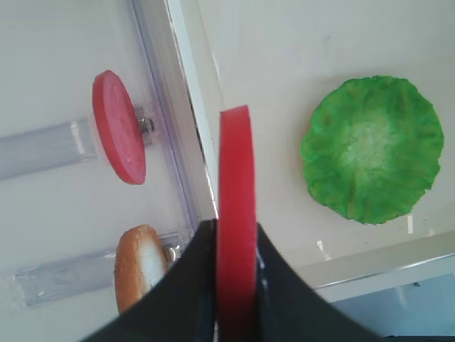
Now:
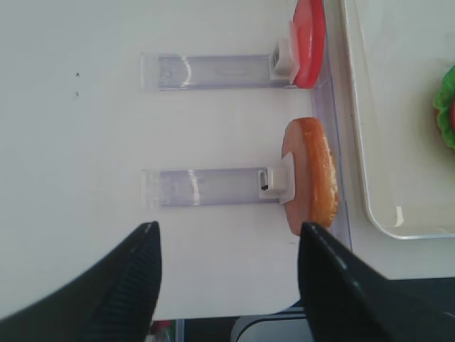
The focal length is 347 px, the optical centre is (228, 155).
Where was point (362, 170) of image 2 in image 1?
hidden
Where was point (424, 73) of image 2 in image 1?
[296, 100]
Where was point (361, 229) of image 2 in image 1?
hidden
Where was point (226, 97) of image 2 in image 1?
[65, 176]
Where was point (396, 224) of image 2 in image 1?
hidden
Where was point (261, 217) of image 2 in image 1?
hidden
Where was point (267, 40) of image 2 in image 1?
hidden
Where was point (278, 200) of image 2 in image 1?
hidden
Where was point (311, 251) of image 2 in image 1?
on the gripper
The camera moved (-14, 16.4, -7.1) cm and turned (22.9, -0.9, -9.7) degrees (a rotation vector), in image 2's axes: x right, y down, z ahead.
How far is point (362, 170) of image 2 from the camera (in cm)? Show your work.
Same point in image 1: hidden, so can't triangulate
Estimated depth: about 31.6 cm
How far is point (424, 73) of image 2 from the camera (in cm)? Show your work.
Same point in image 1: (296, 100)
Lens distortion: small
Without the rotation = (296, 100) rotated by (-22.9, 0.9, 9.7) degrees = (300, 254)
Disparity in y = 254 - 73 = 181 px
Pixels from centre = 254 - 155 = 99 px
Depth = (focal length * move down - pixels from centre * move ahead) / disparity = (347 * 16.4 - 99 * (-7.1)) / 181 = (5690.8 - (-702.9)) / 181 = 6393.7 / 181 = 35.3 cm
